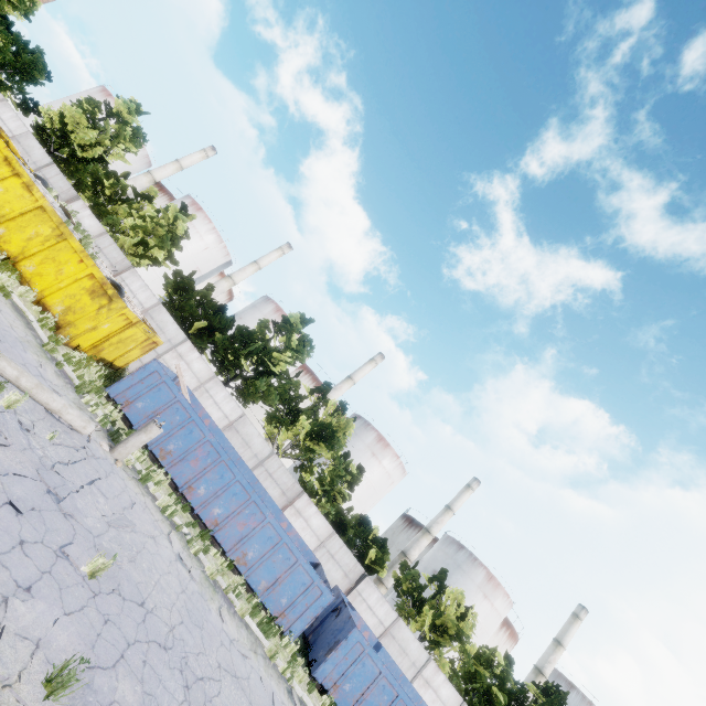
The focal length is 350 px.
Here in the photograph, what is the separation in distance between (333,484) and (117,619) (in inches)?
875

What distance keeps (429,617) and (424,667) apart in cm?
271

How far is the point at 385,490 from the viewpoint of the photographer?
52906 mm

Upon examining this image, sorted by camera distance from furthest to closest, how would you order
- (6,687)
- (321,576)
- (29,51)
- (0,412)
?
(29,51), (321,576), (0,412), (6,687)

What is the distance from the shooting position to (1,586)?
15.5 ft

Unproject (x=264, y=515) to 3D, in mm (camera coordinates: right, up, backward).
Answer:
(-3451, -6323, -13719)

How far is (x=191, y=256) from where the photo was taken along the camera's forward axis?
184 feet

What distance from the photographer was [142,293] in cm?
2175

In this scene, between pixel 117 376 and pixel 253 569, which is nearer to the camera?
pixel 253 569

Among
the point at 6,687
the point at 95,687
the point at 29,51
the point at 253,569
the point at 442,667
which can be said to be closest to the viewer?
the point at 6,687

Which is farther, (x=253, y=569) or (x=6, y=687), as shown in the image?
(x=253, y=569)

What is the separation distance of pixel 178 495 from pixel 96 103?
94.5 ft

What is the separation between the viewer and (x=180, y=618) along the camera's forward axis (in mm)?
8008

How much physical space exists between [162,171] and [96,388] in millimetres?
56650

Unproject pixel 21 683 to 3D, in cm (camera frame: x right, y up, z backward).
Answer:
(-385, -384, -410)

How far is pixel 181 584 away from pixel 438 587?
855 inches

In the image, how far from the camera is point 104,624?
5863mm

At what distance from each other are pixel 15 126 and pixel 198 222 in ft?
109

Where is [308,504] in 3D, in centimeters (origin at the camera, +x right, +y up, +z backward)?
(-261, -886, -2062)

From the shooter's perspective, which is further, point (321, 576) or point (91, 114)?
point (91, 114)

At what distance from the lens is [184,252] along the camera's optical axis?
5516 centimetres

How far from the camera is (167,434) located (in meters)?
13.7

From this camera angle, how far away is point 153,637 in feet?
22.2
